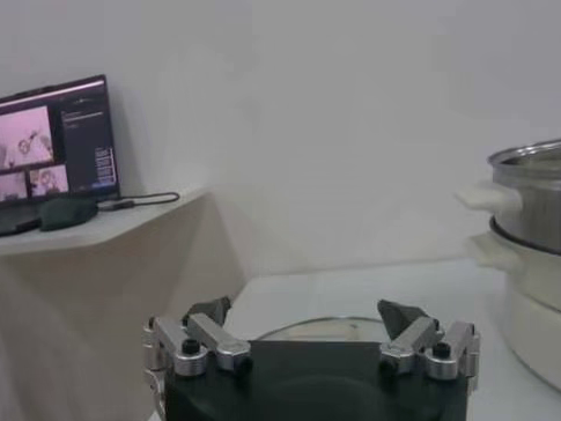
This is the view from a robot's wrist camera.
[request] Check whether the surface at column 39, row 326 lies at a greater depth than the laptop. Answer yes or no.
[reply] Yes.
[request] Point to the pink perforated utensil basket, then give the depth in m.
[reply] I can't spot any pink perforated utensil basket.
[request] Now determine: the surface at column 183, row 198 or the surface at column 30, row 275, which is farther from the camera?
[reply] It's the surface at column 30, row 275.
